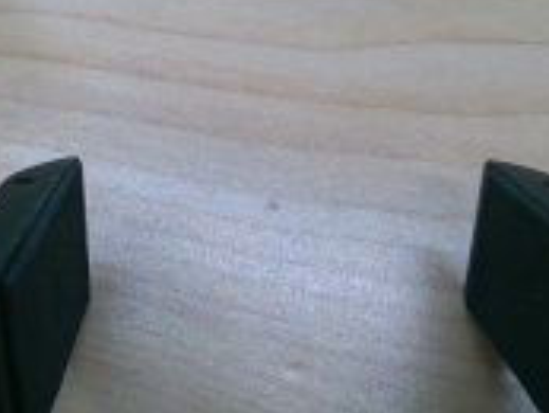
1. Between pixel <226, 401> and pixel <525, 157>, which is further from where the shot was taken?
Pixel <525, 157>.
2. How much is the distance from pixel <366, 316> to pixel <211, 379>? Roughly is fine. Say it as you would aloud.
One inch.
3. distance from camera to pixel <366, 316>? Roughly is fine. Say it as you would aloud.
Four inches.
